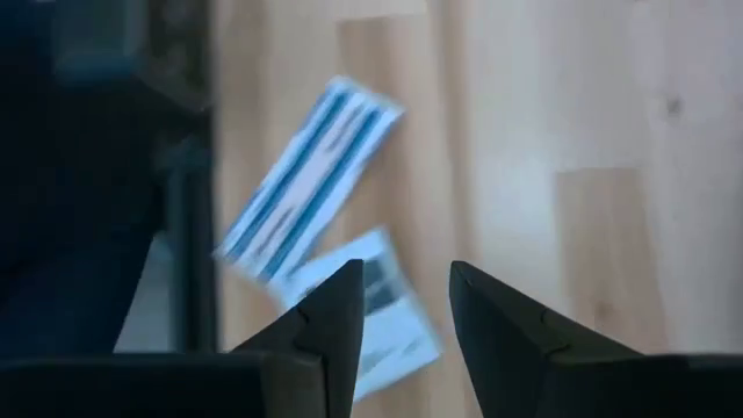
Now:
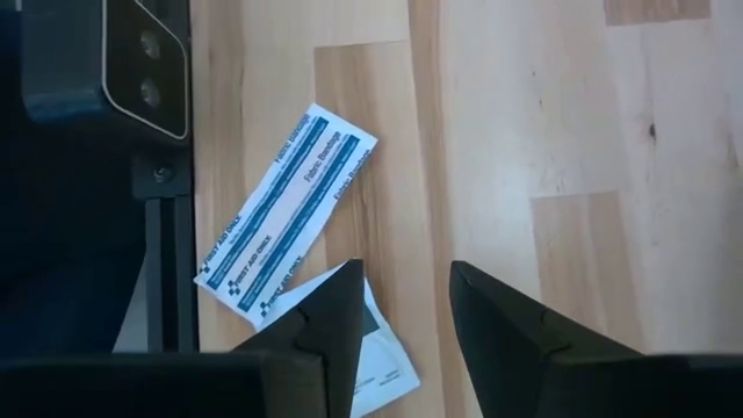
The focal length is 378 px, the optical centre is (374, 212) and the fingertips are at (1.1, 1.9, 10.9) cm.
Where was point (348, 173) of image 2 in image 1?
[370, 146]
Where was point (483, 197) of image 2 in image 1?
[503, 172]
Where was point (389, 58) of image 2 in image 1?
[412, 32]
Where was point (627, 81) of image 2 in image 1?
[648, 59]
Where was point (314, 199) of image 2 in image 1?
[336, 172]
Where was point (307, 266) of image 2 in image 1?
[328, 238]
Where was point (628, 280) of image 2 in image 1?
[648, 257]
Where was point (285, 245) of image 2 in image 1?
[306, 217]
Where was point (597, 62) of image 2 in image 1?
[617, 39]
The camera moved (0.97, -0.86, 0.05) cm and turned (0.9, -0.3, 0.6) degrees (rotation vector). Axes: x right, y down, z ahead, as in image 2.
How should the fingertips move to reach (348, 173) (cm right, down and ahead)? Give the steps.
Same point in image 1: (370, 146)
Lens distortion: small
Without the rotation = (370, 146) rotated by (-0.9, 0.3, -0.6) degrees = (371, 152)
Disparity in x = 371 - 348 = 23 px
Pixels from centre = 371 - 374 = -3 px
Depth = (focal length * move right - pixels from centre * move ahead) / disparity = (378 * 0.97 - (-3) * 0.05) / 23 = (366.66 - (-0.15)) / 23 = 366.81 / 23 = 15.9 cm
Right of the camera = (x - centre x) * depth / focal length = (348 - 374) * 15.9 / 378 = -1.1 cm
Down from the camera = (y - centre y) * depth / focal length = (173 - 212) * 15.9 / 378 = -1.6 cm
Offset = (right, down, depth) - fingertips = (-1.1, -1.6, 15.9) - (1.1, 1.9, 10.9) = (-2.2, -3.5, 5.0) cm
Would the fingertips close on that exact spot? no
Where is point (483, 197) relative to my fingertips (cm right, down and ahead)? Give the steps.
Same point in image 1: (503, 172)
Lens distortion: small
Without the rotation = (503, 172) rotated by (-0.9, 0.3, -0.6) degrees = (505, 177)
Disparity in x = 505 - 483 = 22 px
Pixels from centre = 505 - 374 = 131 px
Depth = (focal length * move right - pixels from centre * move ahead) / disparity = (378 * 0.97 - 131 * 0.05) / 22 = (366.66 - 6.55) / 22 = 360.11 / 22 = 16.4 cm
Right of the camera = (x - centre x) * depth / focal length = (483 - 374) * 16.4 / 378 = 4.7 cm
Down from the camera = (y - centre y) * depth / focal length = (197 - 212) * 16.4 / 378 = -0.7 cm
Offset = (right, down, depth) - fingertips = (4.7, -0.7, 16.4) - (1.1, 1.9, 10.9) = (3.6, -2.6, 5.5) cm
Would the fingertips close on that exact spot? no
